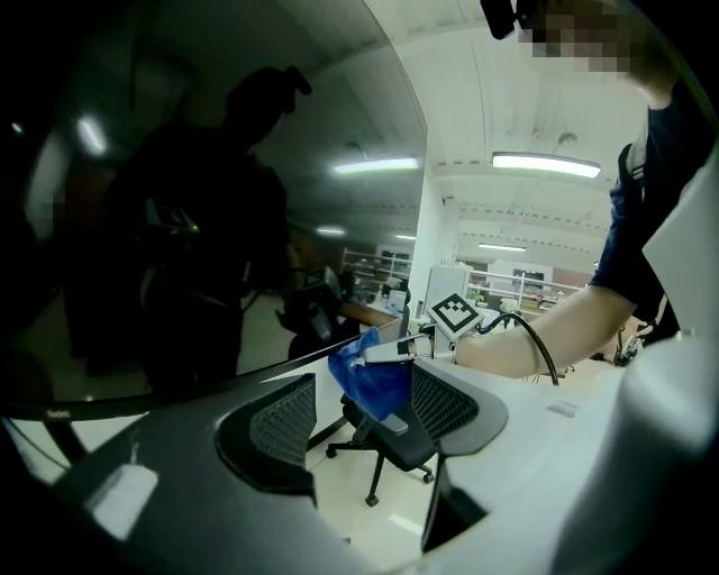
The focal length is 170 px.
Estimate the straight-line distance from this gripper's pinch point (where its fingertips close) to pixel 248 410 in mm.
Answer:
81

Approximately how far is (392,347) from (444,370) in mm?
164

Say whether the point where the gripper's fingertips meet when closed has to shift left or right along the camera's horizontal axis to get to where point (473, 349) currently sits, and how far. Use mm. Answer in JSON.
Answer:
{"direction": "right", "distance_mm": 141}

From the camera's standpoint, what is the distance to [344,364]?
234mm

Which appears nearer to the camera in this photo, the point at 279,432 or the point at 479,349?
the point at 279,432

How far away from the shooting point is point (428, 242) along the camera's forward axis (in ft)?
6.983

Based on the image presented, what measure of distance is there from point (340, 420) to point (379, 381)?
1233mm

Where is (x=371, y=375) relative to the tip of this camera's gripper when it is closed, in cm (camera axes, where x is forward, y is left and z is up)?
(10.9, -0.3, -7.5)

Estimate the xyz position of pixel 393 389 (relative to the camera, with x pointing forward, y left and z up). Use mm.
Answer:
(208, -41, -145)

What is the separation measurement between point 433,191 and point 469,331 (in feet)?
8.204

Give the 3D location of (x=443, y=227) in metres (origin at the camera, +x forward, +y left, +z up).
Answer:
(2.862, -1.461, 1.042)

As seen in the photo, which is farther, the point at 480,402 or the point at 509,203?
the point at 509,203

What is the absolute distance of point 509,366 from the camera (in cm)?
17.4

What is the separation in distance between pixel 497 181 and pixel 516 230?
2101mm

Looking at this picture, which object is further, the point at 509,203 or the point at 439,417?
the point at 509,203

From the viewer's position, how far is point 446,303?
0.234 metres

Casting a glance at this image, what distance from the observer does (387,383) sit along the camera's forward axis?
0.214m

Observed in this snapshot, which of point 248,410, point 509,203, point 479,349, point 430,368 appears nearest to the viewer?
point 248,410

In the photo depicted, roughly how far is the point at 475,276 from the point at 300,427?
5.307 meters

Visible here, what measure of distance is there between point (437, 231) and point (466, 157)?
1.180 metres

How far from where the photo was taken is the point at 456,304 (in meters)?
0.228

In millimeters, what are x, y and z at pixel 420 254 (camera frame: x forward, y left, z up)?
(1916, -670, 349)

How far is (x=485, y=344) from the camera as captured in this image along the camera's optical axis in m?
0.197

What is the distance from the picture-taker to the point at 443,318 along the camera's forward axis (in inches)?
8.64

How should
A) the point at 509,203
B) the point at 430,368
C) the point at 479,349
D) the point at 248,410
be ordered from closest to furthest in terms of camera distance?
the point at 248,410 → the point at 430,368 → the point at 479,349 → the point at 509,203

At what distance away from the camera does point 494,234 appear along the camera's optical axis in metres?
3.758

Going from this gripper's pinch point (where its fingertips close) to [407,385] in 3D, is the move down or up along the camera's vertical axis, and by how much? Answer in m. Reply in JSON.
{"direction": "down", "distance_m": 0.090}
